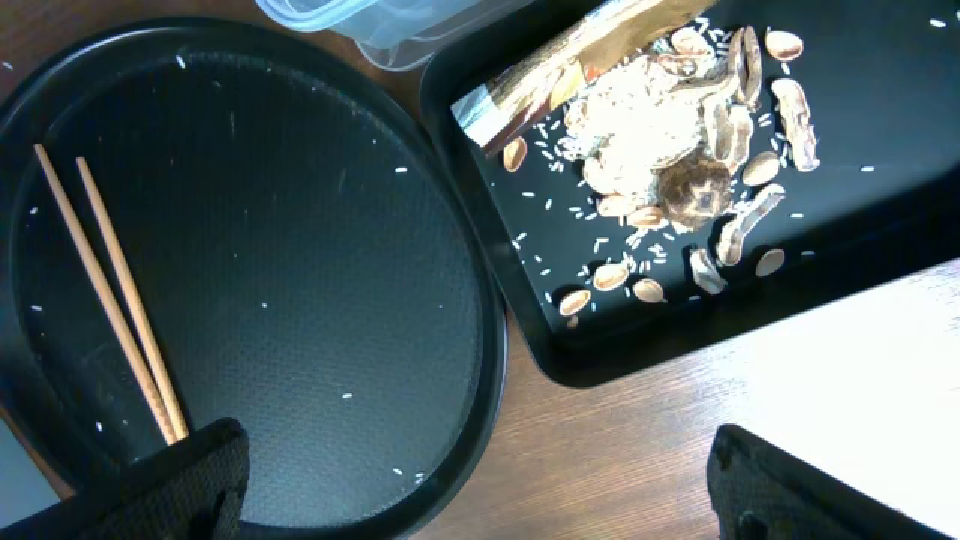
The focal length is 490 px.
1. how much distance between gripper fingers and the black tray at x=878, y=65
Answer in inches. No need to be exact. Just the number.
11
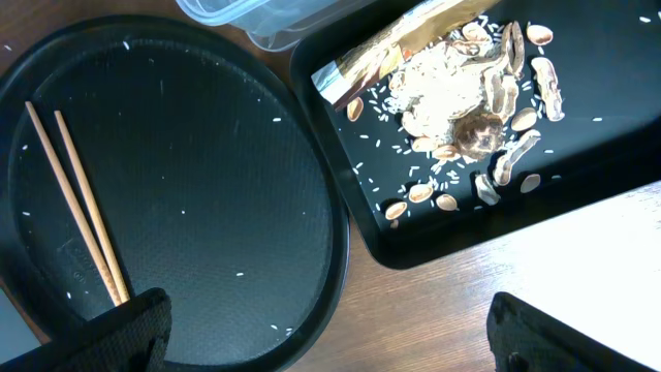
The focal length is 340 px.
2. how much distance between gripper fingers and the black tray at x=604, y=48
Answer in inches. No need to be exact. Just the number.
11
